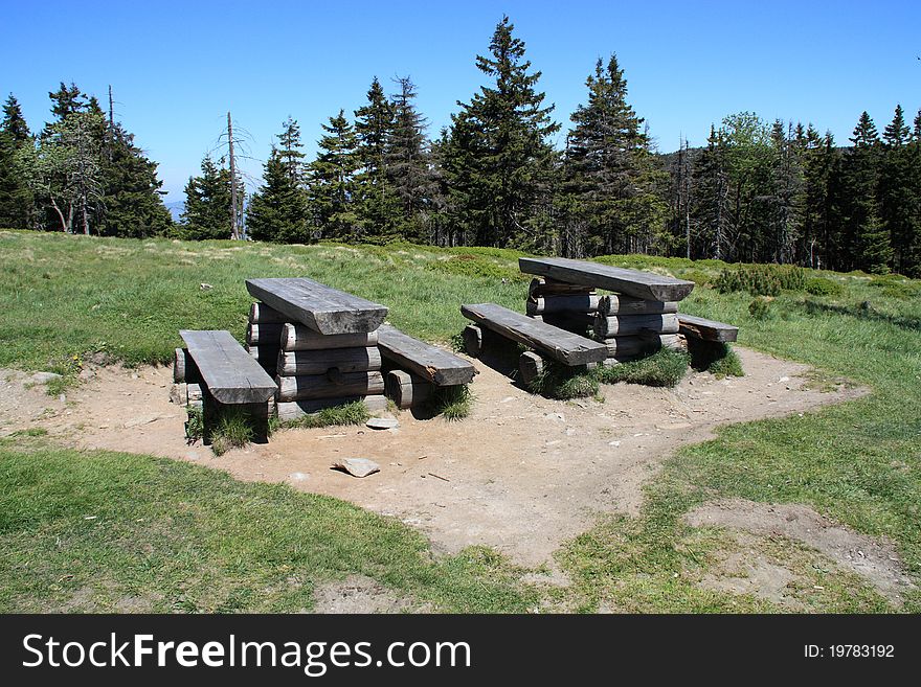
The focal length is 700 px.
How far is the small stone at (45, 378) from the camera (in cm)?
781.2
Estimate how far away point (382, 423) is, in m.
7.027
